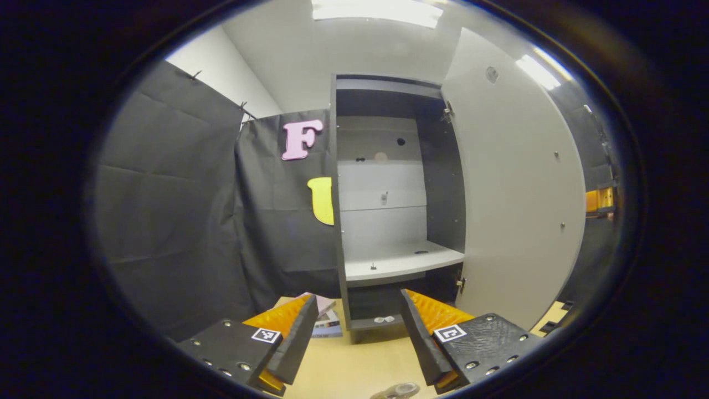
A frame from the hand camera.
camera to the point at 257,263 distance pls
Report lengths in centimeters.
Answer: Roughly 88.8 cm.
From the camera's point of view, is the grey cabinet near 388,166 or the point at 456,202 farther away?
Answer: My answer is the grey cabinet near 388,166.
